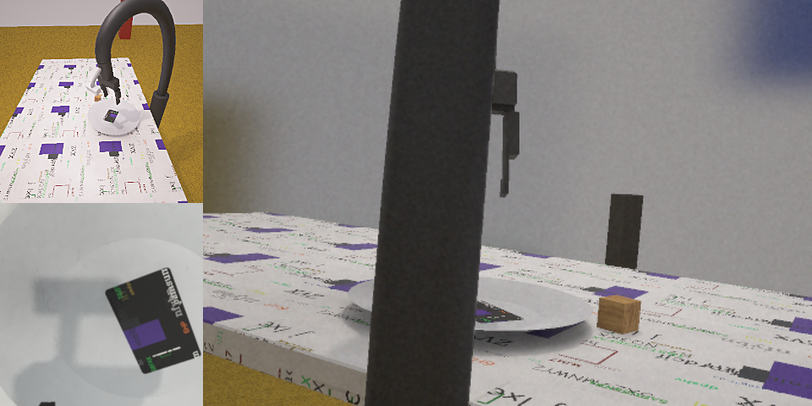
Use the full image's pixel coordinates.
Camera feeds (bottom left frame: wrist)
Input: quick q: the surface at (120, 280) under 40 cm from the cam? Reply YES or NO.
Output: YES
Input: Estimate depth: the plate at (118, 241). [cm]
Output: 22.5 cm
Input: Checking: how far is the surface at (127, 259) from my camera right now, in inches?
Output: 9.1 in
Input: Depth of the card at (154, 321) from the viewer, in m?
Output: 0.248 m
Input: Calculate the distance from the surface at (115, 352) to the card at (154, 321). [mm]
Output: 44 mm
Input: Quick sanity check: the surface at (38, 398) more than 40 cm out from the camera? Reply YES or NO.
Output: NO
